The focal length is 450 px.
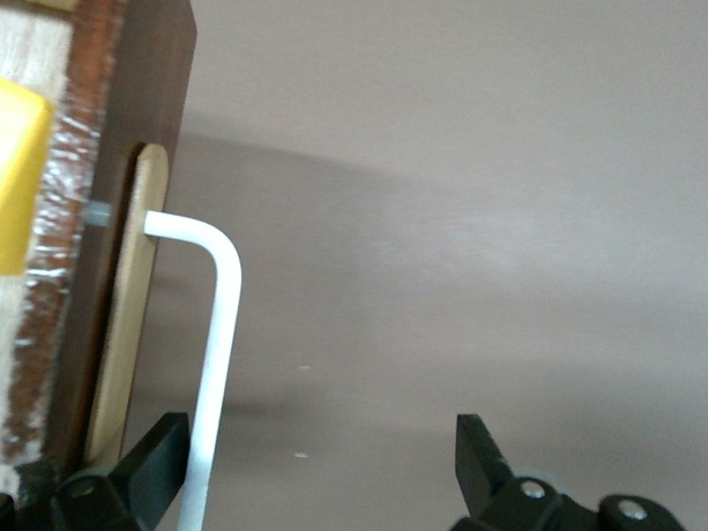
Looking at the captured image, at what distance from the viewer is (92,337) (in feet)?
0.392

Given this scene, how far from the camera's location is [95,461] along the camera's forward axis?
130 mm

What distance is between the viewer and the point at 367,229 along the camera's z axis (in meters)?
0.293

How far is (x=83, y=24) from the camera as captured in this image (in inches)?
4.08

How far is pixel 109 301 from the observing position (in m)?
0.126

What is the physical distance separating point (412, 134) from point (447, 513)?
0.826 ft

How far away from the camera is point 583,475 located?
0.306 metres

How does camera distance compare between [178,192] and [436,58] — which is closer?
[178,192]

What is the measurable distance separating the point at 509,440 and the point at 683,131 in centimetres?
26.0

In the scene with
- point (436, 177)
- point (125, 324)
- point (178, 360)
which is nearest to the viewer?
point (125, 324)

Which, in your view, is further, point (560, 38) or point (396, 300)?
point (560, 38)

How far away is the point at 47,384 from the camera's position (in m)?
0.101

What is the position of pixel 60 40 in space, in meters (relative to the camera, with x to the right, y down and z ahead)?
(-0.105, -0.080, 0.159)

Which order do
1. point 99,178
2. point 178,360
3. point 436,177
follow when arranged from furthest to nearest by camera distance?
point 436,177 → point 178,360 → point 99,178

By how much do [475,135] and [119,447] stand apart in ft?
0.890

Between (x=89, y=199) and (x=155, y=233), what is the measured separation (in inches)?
1.25

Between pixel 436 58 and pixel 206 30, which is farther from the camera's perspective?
pixel 436 58

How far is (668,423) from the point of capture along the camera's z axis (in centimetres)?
31.7

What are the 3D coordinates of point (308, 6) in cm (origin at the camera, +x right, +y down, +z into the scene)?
(-3.0, -17.1, 29.4)

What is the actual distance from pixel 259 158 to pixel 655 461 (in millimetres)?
344

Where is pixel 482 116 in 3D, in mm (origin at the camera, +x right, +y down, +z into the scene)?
(88, -103, 308)

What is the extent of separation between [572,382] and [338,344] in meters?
0.165

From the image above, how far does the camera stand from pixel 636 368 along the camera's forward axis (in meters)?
0.315
